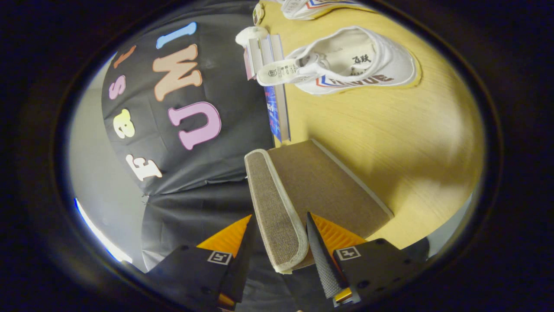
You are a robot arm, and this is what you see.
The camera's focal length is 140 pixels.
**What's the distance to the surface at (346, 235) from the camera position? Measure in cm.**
9.0 cm

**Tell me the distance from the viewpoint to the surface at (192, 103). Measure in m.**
0.640 m

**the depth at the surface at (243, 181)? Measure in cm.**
98.6 cm

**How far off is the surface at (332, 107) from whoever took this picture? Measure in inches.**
8.8 in

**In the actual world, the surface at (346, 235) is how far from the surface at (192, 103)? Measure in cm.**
90.7 cm

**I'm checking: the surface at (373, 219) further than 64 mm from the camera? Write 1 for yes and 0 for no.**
1

